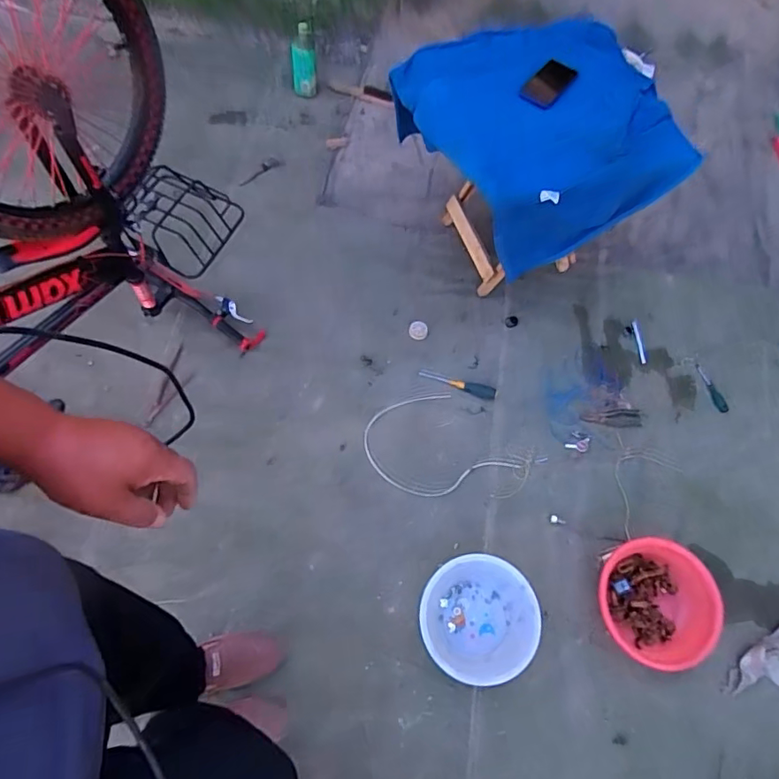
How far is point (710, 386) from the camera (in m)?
1.432
